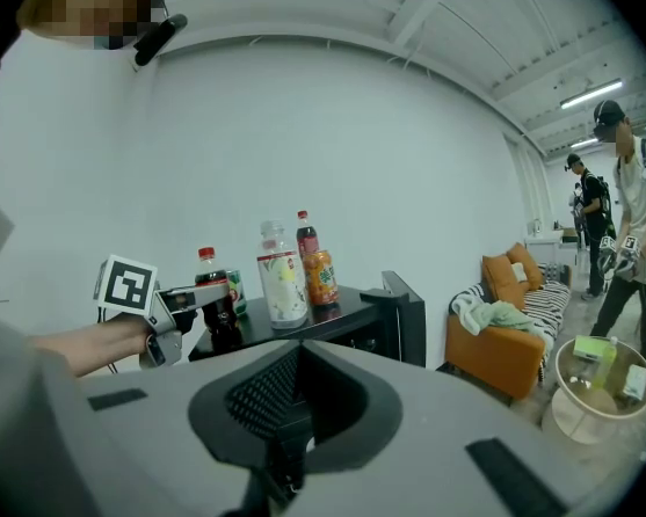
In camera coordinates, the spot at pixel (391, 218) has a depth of 91 cm.
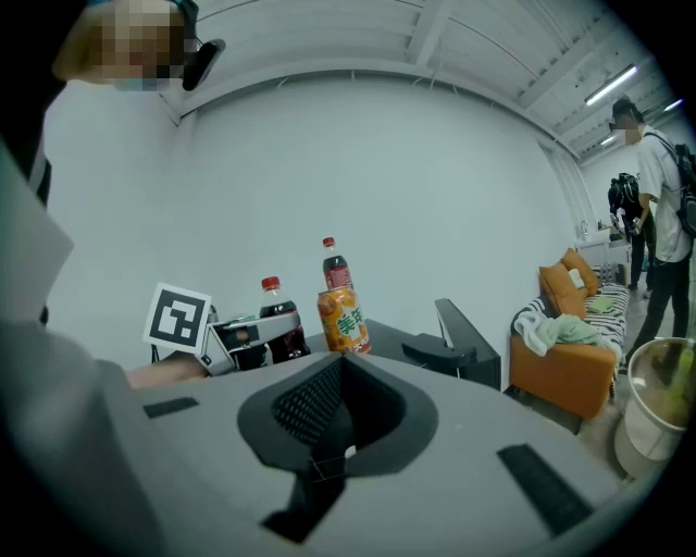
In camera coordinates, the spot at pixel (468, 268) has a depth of 73 cm.
